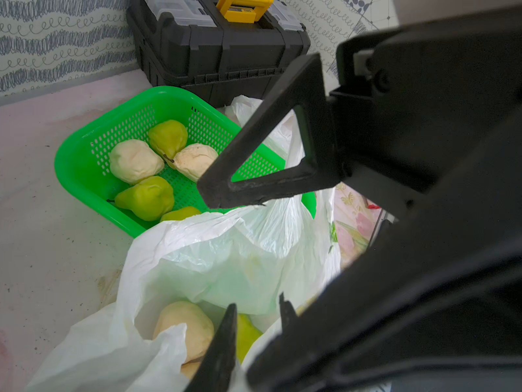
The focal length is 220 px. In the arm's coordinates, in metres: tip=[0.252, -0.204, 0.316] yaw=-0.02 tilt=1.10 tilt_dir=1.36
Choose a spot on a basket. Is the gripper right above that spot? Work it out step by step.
Basket: pixel (73, 162)
Spot straight below the gripper: (190, 340)
Gap right in the picture ~ -0.202 m
Gap up in the picture ~ 0.192 m
Picture right, in the arm's axes = (cos(yaw), sin(yaw)) = (cos(-0.02), sin(-0.02)) = (1.000, -0.020)
Picture up, in the arm's axes = (-sin(yaw), cos(yaw)) = (0.020, 1.000)
Move = gap right * picture right + gap up * picture up = -0.202 * (1.000, -0.020) + 0.192 * (0.020, 1.000) = (-0.198, 0.196) m
Goal = tip + move = (0.252, -0.204) + (-0.198, 0.196) = (0.054, -0.008) m
Length of the move = sqrt((-0.198)**2 + 0.196**2) = 0.279 m
Lined up (within 0.02 m)? 0.279 >= 0.02, so no
